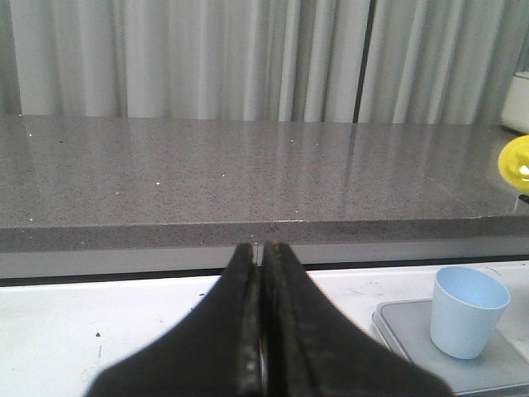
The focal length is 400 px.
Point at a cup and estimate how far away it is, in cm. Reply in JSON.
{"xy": [471, 299], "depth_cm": 47.0}
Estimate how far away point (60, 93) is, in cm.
111.7
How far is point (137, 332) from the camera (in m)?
0.525
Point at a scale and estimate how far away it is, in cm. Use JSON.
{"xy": [498, 372], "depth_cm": 45.1}
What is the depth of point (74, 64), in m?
1.085
